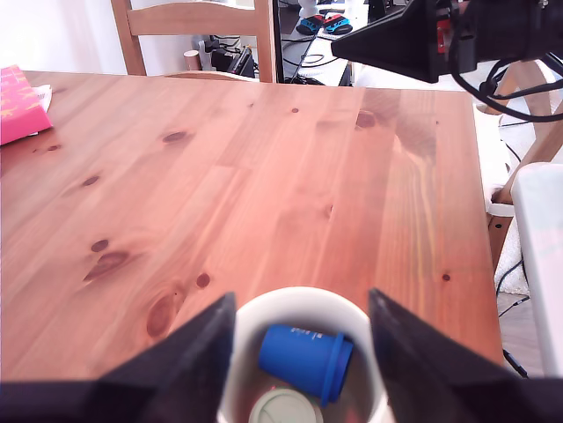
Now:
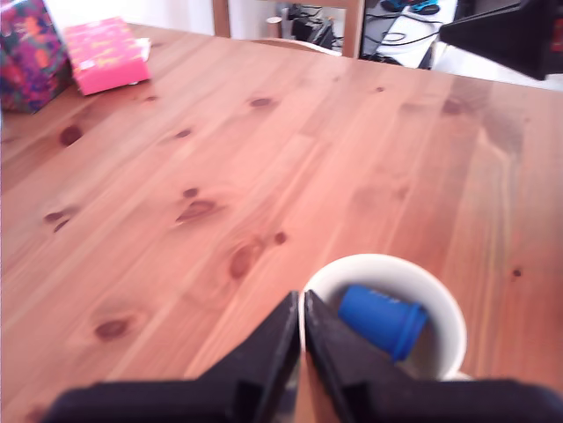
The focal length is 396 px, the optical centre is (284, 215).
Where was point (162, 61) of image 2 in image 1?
[65, 106]
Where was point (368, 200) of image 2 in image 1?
[292, 224]
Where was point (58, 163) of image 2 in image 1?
out of view
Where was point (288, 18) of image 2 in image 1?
[206, 50]
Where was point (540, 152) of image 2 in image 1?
[453, 152]
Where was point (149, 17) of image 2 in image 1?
[52, 63]
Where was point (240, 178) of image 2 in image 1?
[156, 220]
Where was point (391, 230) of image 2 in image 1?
[318, 252]
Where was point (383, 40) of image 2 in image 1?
[302, 63]
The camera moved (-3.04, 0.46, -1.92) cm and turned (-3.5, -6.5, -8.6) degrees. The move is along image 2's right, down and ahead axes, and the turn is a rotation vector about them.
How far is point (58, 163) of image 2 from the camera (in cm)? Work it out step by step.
Same point in image 1: out of view, so can't triangulate
Depth: about 43.4 cm
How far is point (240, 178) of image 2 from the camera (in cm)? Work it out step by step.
Same point in image 1: (156, 220)
Lens distortion: small
Corrected for the turn = (156, 220) rotated by (3.5, 6.5, 8.6) degrees = (206, 181)
Parallax in x = 206 - 240 = -34 px
Pixels from centre = 206 - 284 = -78 px
Depth = (focal length * move right - pixels from centre * move ahead) / parallax = (396 * (-3.04) - (-78) * (-1.92)) / (-34) = (-1203.84 - 149.76) / (-34) = -1353.6 / (-34) = 39.8 cm
